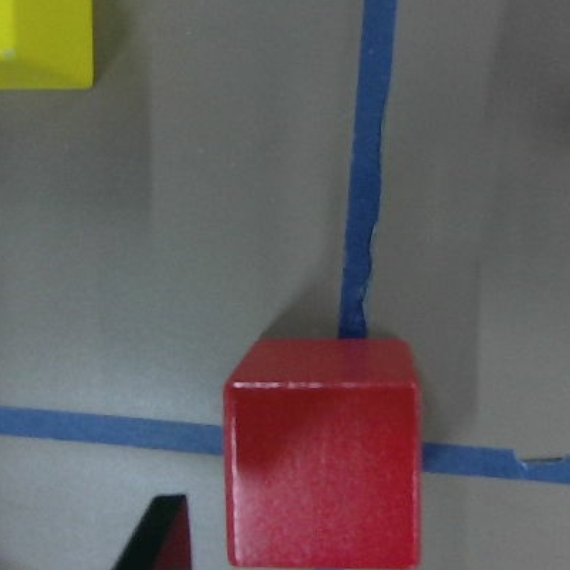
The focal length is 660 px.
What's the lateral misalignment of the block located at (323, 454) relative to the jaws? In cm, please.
left: 1.5 centimetres
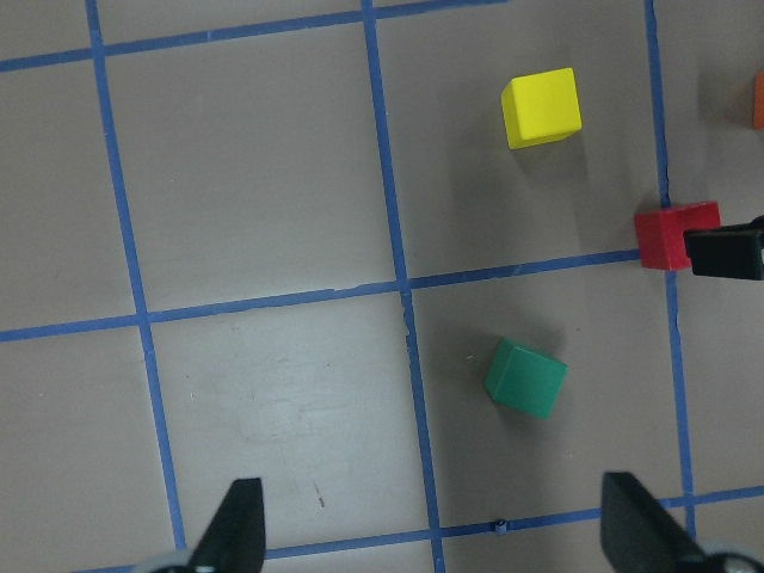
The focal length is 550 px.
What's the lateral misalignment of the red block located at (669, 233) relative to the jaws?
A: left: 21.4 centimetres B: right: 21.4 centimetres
B
